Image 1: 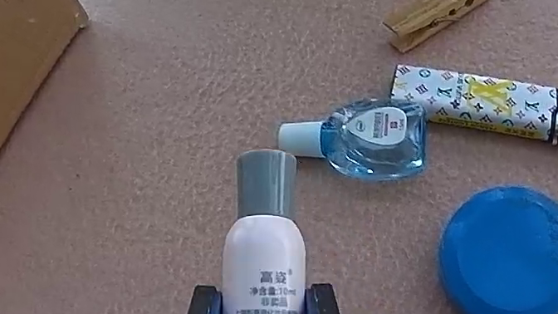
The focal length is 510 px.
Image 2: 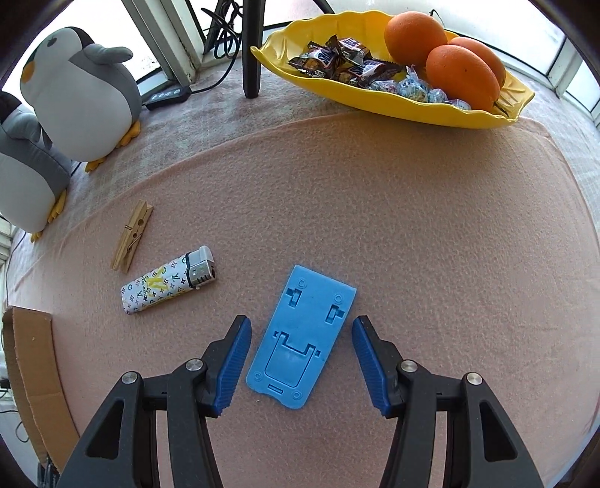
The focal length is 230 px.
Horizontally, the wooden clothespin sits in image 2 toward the left.
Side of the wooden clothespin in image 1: right.
